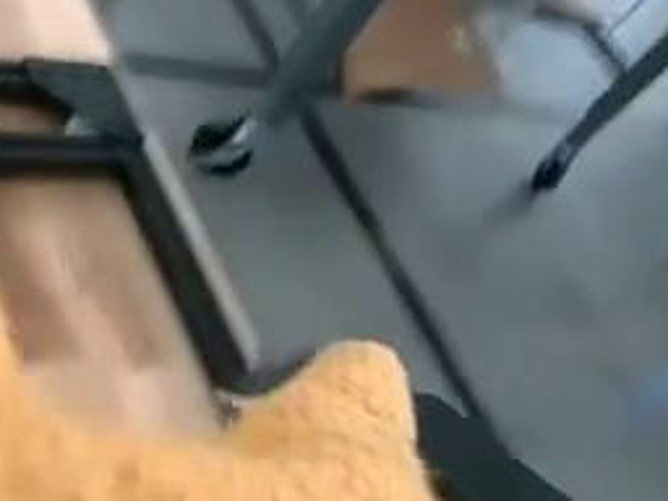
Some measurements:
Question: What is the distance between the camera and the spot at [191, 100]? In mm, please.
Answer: 1845

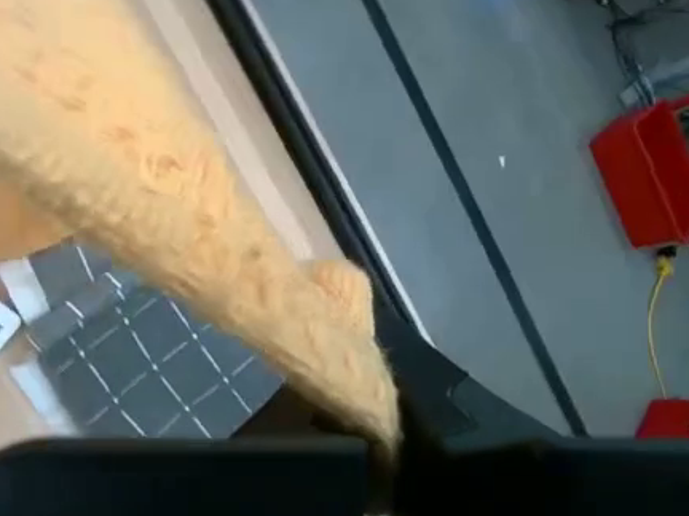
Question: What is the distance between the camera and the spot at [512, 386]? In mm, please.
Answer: 1934

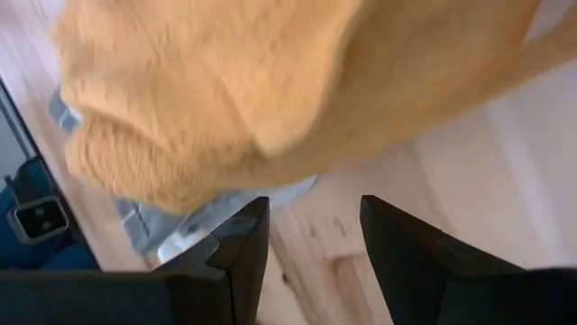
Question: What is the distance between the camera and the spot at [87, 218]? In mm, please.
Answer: 375

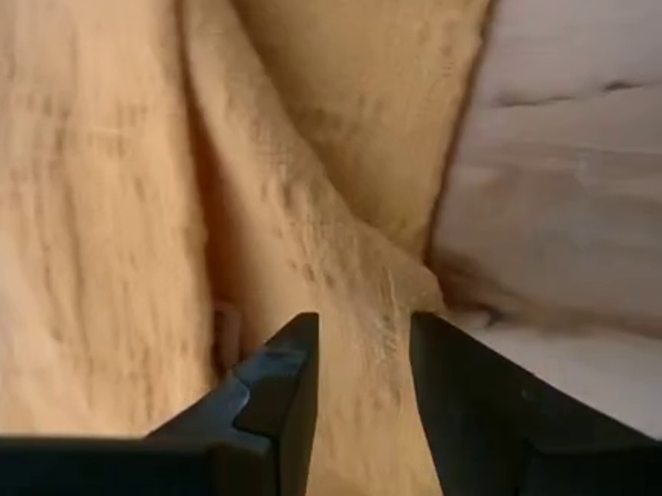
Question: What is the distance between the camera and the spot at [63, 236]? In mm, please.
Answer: 153

